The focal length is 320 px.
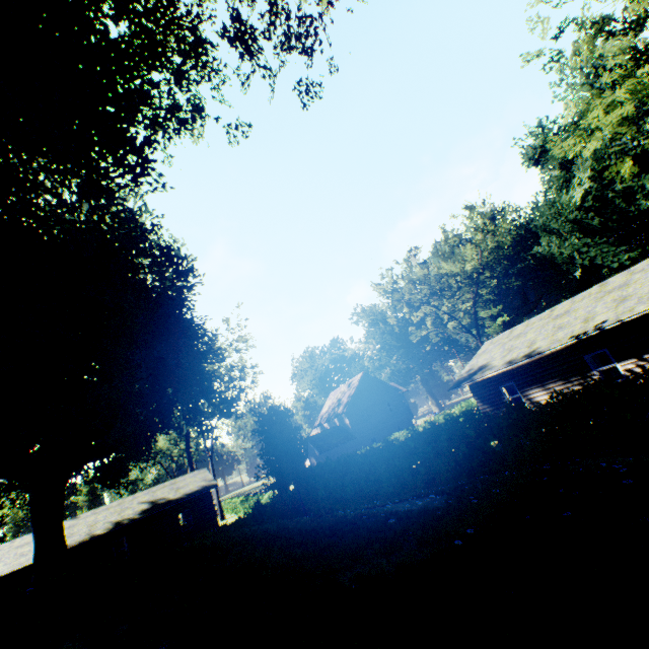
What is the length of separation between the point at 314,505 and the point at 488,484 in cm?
2038

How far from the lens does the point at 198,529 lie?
29094 mm

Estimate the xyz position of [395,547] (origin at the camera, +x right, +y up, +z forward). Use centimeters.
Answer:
(54, -169, 246)

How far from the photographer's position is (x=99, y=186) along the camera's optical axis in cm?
1433

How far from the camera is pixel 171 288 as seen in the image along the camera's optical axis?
22172 millimetres

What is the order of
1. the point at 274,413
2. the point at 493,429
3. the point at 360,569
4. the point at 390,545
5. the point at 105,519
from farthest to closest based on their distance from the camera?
the point at 105,519, the point at 274,413, the point at 493,429, the point at 390,545, the point at 360,569

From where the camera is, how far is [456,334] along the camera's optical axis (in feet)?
138

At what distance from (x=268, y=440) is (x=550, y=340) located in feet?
60.4

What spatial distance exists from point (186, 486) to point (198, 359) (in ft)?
43.4

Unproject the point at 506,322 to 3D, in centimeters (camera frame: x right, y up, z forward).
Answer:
(3322, 28, 5922)

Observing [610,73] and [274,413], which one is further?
[610,73]

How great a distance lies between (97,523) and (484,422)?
3213 centimetres

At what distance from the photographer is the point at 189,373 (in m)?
25.9

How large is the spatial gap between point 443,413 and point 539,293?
52.7 meters

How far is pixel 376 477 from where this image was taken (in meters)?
16.2

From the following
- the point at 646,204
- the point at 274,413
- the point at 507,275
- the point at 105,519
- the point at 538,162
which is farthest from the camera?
the point at 507,275

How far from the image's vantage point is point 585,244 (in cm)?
5400

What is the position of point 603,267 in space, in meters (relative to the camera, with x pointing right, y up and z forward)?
(48.59, 9.96, 56.44)

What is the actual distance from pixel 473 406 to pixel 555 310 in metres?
20.7

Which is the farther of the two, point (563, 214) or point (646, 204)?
point (563, 214)

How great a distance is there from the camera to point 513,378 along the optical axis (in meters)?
19.1

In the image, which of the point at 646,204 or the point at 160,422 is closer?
the point at 160,422

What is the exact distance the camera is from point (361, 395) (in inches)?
1826
